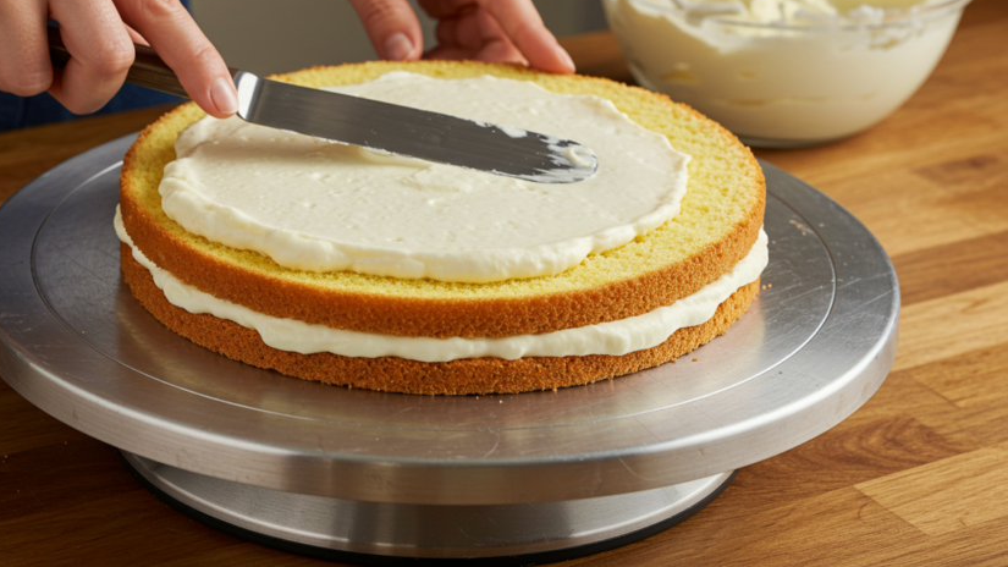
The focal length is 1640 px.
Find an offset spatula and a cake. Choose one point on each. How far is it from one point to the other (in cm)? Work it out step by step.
Offset spatula: pixel (354, 116), depth ≈ 59.8 cm
Cake: pixel (450, 271), depth ≈ 51.7 cm
Gap across the image ≈ 6.3 cm
Depth gap = 59.8 - 51.7 = 8.1 cm
Straight-line distance = sqrt(gap across the image^2 + depth gap^2) = sqrt(6.3^2 + 8.1^2) = 10.3 cm
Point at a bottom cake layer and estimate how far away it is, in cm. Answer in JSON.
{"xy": [427, 373], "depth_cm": 51.2}
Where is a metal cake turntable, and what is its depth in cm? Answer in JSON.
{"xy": [425, 442], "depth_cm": 48.1}
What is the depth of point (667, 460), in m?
0.478
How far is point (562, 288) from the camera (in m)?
0.518
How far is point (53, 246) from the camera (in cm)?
60.1
